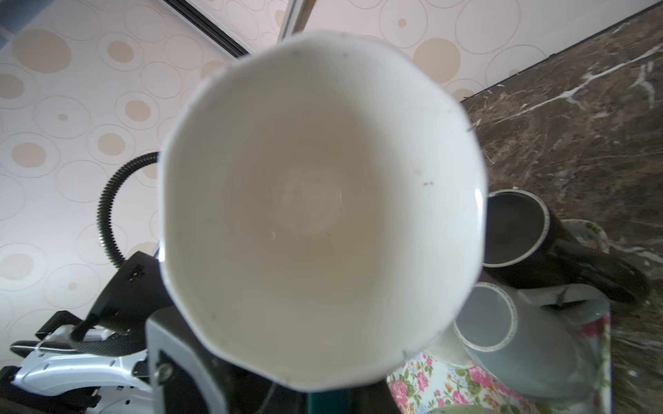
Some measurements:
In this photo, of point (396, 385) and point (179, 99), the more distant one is point (179, 99).
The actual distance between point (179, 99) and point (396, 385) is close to 86 cm.
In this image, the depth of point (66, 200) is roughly 59 cm.
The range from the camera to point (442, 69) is 54 cm.
